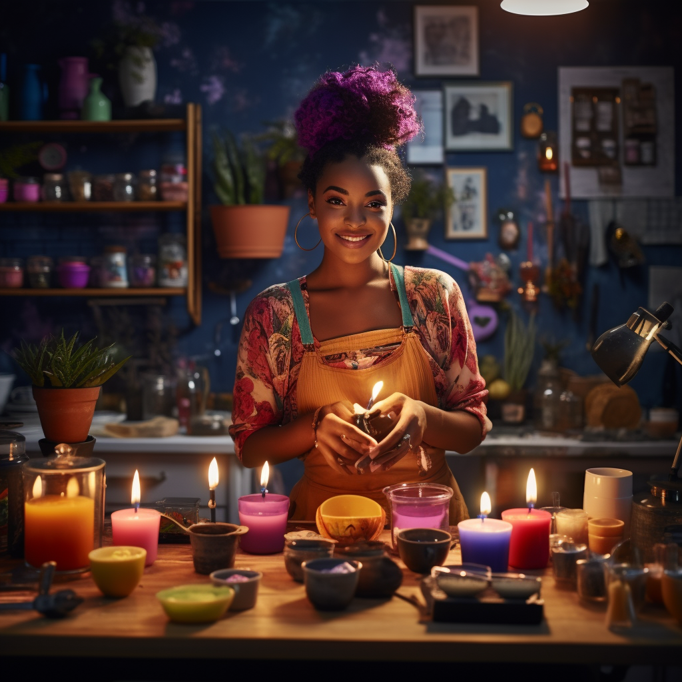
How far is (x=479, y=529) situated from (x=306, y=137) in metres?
1.16

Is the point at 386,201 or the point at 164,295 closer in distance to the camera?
the point at 386,201

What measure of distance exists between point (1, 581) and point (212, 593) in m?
0.41

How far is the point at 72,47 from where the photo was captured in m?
4.10

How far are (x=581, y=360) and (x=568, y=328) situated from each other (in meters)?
0.19

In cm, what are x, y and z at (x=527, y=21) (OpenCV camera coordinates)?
(96, -164, 406)

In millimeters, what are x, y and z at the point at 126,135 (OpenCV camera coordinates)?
(-1134, -1088, 4172)

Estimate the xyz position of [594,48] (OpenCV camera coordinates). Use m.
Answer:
(1.31, -1.51, 4.08)

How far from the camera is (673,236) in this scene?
4.12m

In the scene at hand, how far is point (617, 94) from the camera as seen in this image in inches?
161

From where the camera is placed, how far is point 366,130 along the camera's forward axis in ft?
6.77

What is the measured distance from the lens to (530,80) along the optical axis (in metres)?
4.10

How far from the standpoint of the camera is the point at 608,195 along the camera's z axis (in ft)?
13.5

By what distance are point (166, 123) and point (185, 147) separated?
9.9 inches

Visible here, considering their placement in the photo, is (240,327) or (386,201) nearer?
(386,201)

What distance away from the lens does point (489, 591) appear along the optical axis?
125 cm

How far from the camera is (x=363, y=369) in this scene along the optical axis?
83.5 inches

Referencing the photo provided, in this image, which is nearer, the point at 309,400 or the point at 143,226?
the point at 309,400

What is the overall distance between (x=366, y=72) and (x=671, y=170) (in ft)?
8.73

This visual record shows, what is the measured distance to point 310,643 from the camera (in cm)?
111

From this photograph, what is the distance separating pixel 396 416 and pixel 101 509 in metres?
0.65
